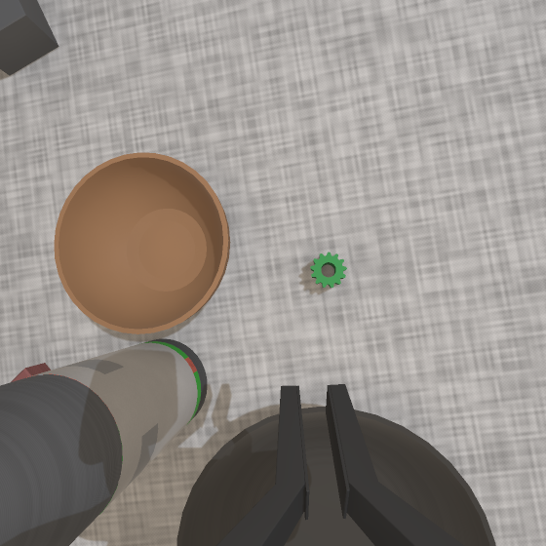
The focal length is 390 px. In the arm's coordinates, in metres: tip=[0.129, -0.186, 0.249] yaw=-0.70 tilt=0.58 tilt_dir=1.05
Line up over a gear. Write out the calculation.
Gear: pixel (334, 263)
Going straight down, the gripper lands at: (315, 333)
Error right in the picture ≈ 0.014 m
Error up in the picture ≈ 0.046 m
Picture right, in the arm's axes = (cos(yaw), sin(yaw)) = (cos(-0.70), sin(-0.70)) = (0.765, -0.644)
Picture up, in the arm's axes = (-sin(yaw), cos(yaw)) = (0.644, 0.765)
Move = error right × picture right + error up × picture up = 0.014 × (0.765, -0.644) + 0.046 × (0.644, 0.765) = (0.040, 0.026) m
Target = tip + move = (0.129, -0.186) + (0.040, 0.026) = (0.169, -0.160) m
Length of the move = √(0.040² + 0.026²) = 0.048 m
Lined up already (within 0.02 m)? 0.048 ≥ 0.02, so no
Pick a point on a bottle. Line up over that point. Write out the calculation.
Bottle: pixel (89, 436)
Going straight down, the gripper lands at: (315, 333)
Error right in the picture ≈ -0.080 m
Error up in the picture ≈ -0.020 m
Picture right, in the arm's axes = (cos(yaw), sin(yaw)) = (cos(-0.70), sin(-0.70)) = (0.765, -0.644)
Picture up, in the arm's axes = (-sin(yaw), cos(yaw)) = (0.644, 0.765)
Move = error right × picture right + error up × picture up = -0.080 × (0.765, -0.644) + (-0.020) × (0.644, 0.765) = (-0.074, 0.036) m
Target = tip + move = (0.129, -0.186) + (-0.074, 0.036) = (0.055, -0.150) m
Length of the move = √((-0.074)² + 0.036²) = 0.082 m
Lined up already (within 0.02 m)? 0.082 ≥ 0.02, so no
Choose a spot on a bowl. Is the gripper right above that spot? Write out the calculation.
Bowl: pixel (325, 526)
Going straight down, the gripper lands at: (315, 333)
Error right in the picture ≈ 0.003 m
Error up in the picture ≈ -0.124 m
Picture right, in the arm's axes = (cos(yaw), sin(yaw)) = (cos(-0.70), sin(-0.70)) = (0.765, -0.644)
Picture up, in the arm's axes = (-sin(yaw), cos(yaw)) = (0.644, 0.765)
Move = error right × picture right + error up × picture up = 0.003 × (0.765, -0.644) + (-0.124) × (0.644, 0.765) = (-0.078, -0.097) m
Target = tip + move = (0.129, -0.186) + (-0.078, -0.097) = (0.051, -0.283) m
Length of the move = √((-0.078)² + (-0.097)²) = 0.124 m
Lined up (within 0.02 m)? 0.124 ≥ 0.02, so no
